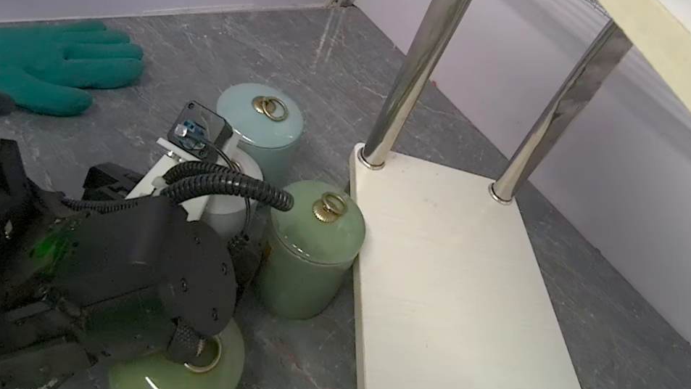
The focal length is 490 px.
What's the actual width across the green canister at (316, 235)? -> 67mm
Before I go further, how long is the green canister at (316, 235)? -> 110mm
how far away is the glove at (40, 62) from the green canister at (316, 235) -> 335mm
